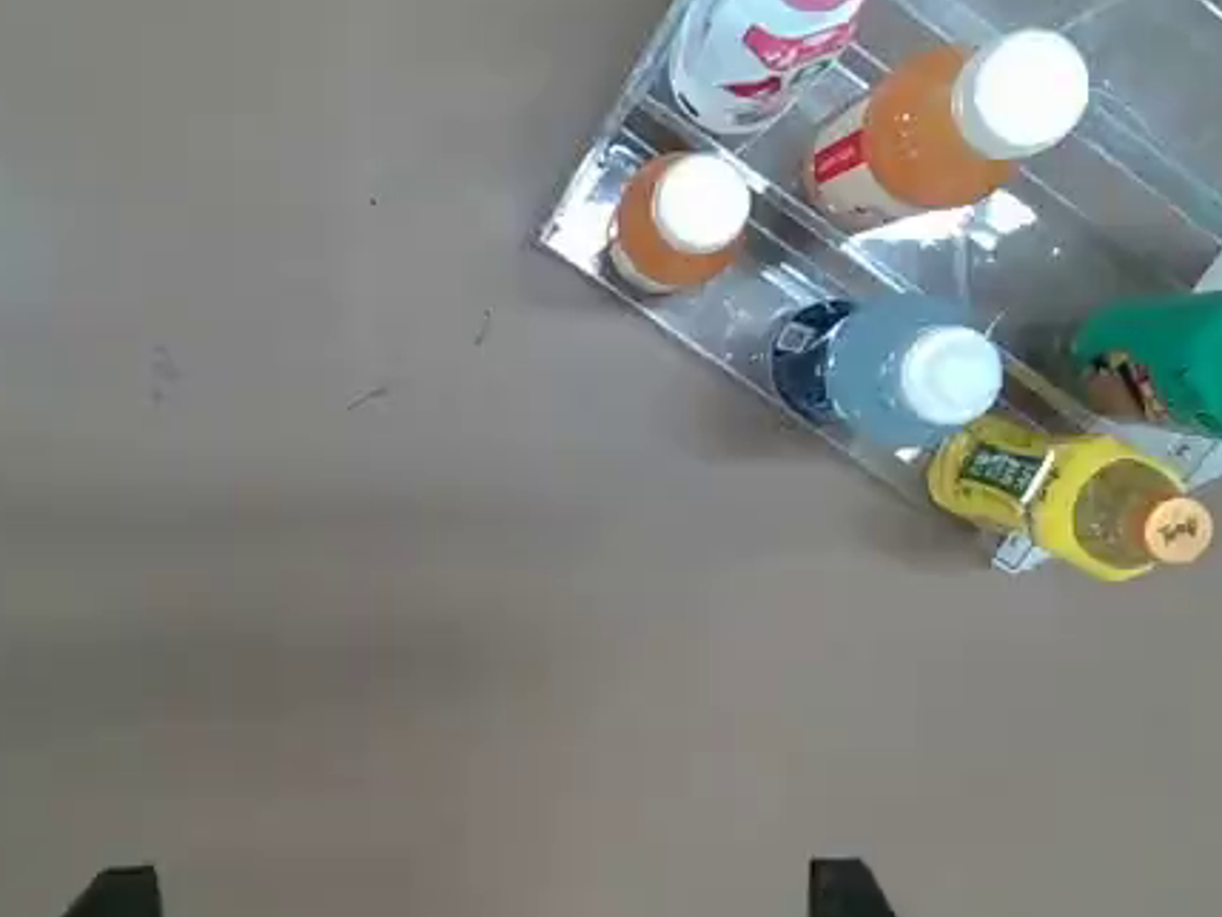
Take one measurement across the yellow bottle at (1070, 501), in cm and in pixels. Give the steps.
True size ≈ 5.7 cm
Endpoints: (1050, 549), (1099, 437)
Apparent size = √((1099 - 1050)² + (549 - 437)²) = 122 px
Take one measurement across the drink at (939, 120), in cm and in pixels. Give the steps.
True size ≈ 5.8 cm
Endpoints: (900, 70), (993, 189)
Apparent size = √((993 - 900)² + (189 - 70)²) = 151 px
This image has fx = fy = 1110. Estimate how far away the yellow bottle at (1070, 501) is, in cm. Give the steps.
Depth = focal length × true size / apparent size = 1110 × 5.7 / 122 = 51.9 cm
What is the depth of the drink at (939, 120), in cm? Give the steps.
Depth = focal length × true size / apparent size = 1110 × 5.8 / 151 = 42.6 cm
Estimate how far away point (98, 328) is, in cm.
65.9
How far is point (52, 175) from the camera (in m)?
0.647
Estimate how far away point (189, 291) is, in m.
0.656
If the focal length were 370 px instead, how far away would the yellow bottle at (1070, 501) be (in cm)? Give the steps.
Depth = focal length × true size / apparent size = 370 × 5.7 / 122 = 17.3 cm
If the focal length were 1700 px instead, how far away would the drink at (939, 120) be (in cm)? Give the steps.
Depth = focal length × true size / apparent size = 1700 × 5.8 / 151 = 65.3 cm
